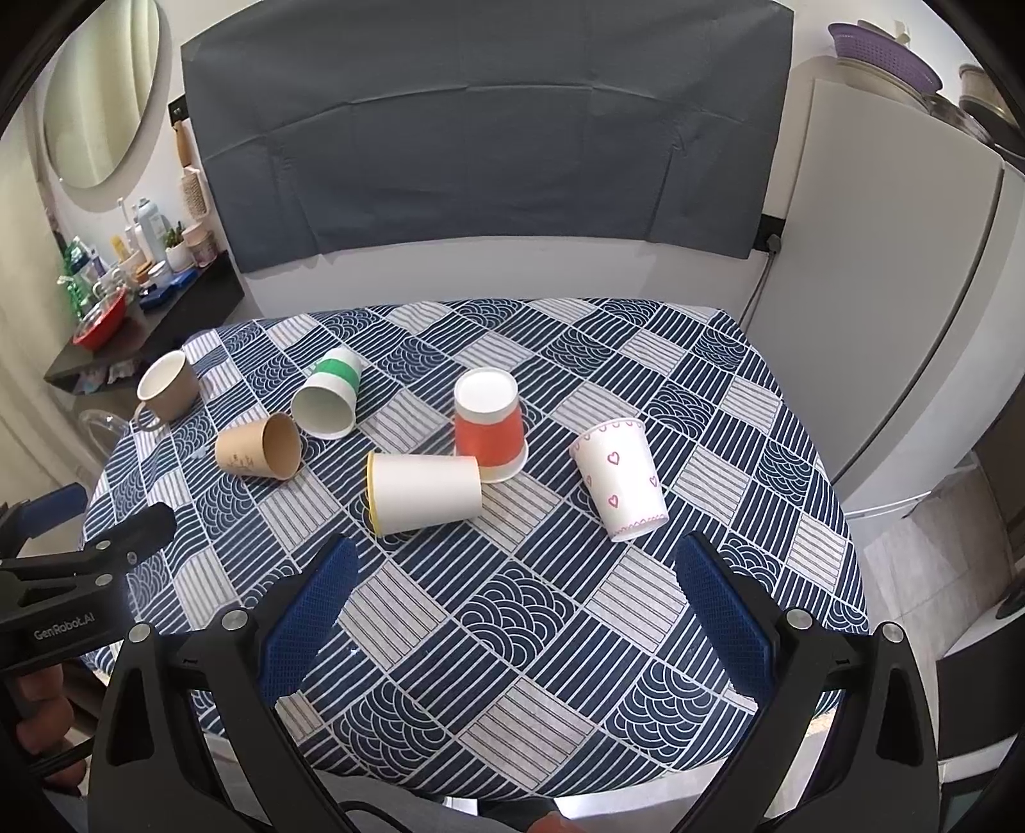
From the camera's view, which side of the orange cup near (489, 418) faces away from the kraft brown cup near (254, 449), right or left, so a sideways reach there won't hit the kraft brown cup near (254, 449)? right
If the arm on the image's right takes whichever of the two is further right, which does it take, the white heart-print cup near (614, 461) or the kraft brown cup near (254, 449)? the white heart-print cup
